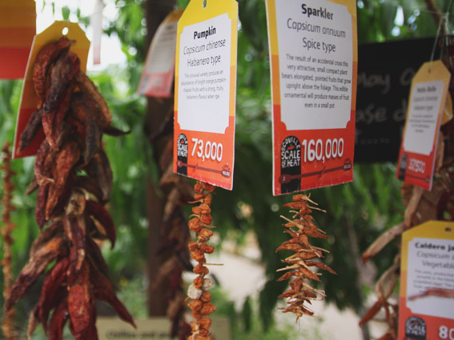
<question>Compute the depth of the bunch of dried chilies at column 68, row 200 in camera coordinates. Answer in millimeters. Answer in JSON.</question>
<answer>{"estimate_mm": 864}</answer>
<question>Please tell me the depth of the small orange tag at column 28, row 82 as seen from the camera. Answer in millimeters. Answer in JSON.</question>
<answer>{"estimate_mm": 881}</answer>
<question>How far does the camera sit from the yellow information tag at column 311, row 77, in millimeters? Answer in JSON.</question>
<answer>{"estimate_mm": 668}</answer>
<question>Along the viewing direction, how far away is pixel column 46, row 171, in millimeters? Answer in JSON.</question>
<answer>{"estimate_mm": 851}</answer>
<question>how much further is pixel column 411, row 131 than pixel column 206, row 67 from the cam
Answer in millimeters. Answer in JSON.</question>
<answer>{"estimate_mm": 242}</answer>
